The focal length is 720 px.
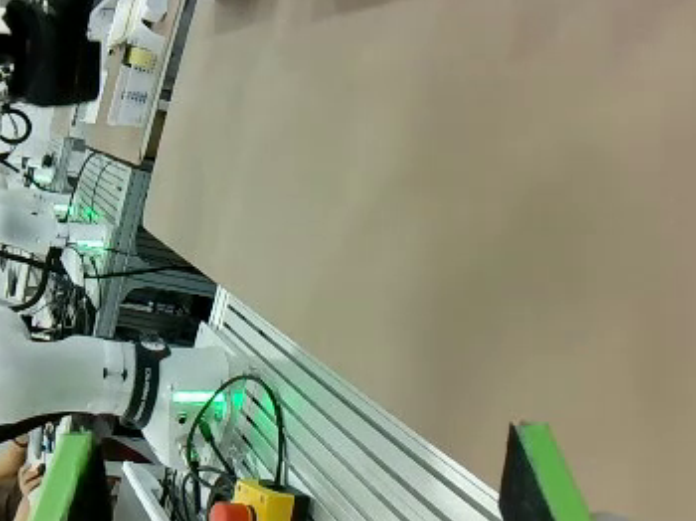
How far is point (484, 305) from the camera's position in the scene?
16.56 inches

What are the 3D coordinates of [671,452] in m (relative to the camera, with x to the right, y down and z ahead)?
(0.144, 0.084, 0.291)

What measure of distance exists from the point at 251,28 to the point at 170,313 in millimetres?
1781

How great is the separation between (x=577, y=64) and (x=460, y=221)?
4.92 inches

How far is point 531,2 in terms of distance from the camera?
426mm

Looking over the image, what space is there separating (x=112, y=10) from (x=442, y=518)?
2.40 m

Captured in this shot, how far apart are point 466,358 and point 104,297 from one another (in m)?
1.76

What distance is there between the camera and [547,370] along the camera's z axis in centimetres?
36.7

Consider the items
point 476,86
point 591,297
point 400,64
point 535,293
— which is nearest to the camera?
point 591,297

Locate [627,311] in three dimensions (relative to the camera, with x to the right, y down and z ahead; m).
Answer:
(0.135, 0.024, 0.329)

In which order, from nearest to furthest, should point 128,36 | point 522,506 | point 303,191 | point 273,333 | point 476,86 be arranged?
point 522,506
point 476,86
point 303,191
point 273,333
point 128,36

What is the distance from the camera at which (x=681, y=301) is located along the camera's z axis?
304 mm

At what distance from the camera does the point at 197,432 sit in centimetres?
99.4

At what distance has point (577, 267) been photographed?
0.36 m

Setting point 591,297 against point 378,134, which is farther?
point 378,134

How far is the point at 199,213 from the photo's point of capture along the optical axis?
90.9 cm

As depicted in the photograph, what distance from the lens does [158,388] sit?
0.98 meters

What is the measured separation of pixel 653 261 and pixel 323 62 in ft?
1.42

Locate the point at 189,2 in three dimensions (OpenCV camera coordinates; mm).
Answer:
(-419, -698, 1829)

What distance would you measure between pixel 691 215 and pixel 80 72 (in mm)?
665

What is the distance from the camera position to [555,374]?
0.36 m

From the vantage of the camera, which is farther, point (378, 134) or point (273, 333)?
point (273, 333)

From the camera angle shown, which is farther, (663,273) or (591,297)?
(591,297)
